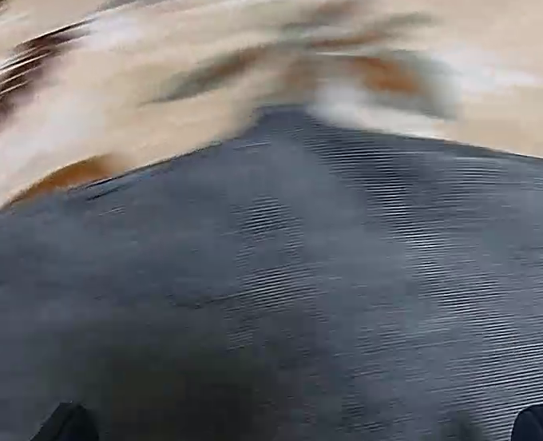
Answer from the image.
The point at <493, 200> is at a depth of 16.8 cm.
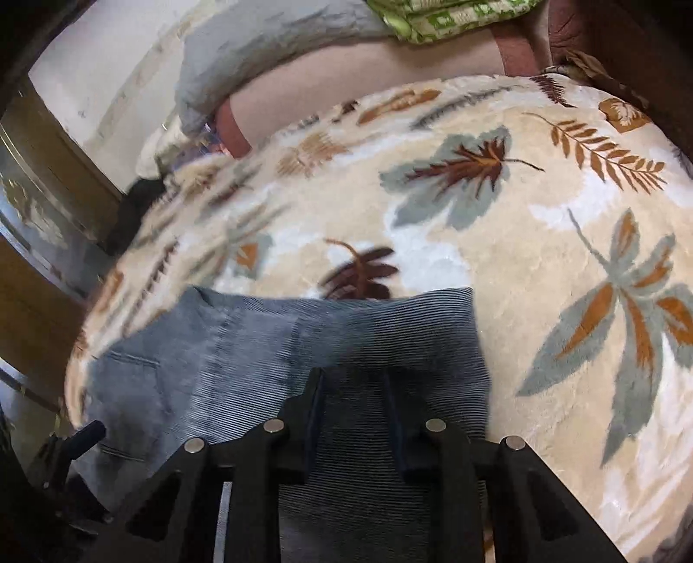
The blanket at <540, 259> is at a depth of 12.8 cm.
